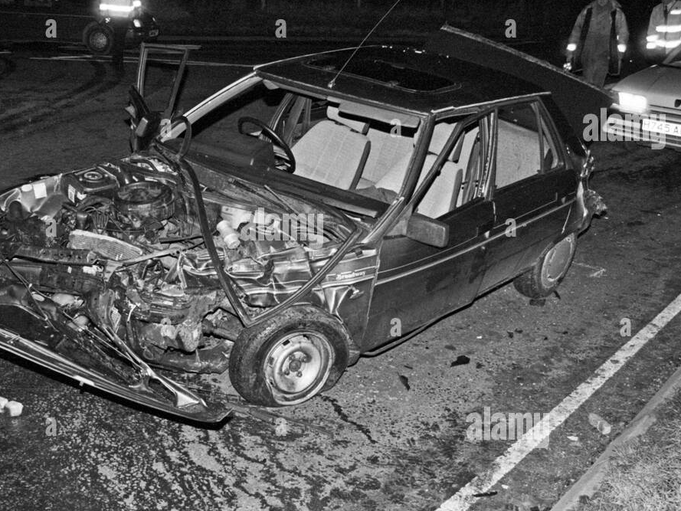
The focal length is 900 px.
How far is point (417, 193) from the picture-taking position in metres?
5.37

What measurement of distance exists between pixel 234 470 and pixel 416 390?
1472 mm

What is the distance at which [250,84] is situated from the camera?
632 centimetres

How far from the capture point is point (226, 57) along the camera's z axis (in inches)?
662

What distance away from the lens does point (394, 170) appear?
18.9 feet

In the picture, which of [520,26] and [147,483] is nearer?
[147,483]

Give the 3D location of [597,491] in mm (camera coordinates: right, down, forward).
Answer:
(1302, 1201, 4661)

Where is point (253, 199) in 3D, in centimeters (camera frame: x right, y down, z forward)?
(-53, -34, 551)

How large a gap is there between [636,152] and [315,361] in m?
7.83

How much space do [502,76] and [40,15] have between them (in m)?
12.4

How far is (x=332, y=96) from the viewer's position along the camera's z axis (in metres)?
5.76

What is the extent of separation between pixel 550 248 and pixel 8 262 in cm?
395

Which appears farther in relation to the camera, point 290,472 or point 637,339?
point 637,339

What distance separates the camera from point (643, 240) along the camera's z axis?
8.63m

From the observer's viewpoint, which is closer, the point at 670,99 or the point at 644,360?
the point at 644,360

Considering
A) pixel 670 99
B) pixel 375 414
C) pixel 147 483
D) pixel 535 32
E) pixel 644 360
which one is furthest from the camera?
pixel 535 32

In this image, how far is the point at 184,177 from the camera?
572cm

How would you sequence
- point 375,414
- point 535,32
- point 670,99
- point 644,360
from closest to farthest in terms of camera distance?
point 375,414
point 644,360
point 670,99
point 535,32

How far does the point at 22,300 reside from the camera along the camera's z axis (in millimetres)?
4874

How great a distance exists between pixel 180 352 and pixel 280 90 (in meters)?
2.20

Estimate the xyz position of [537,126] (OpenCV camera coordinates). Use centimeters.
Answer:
(140, -92, 654)

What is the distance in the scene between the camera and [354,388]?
5.62 m

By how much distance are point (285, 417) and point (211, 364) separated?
1.80 ft
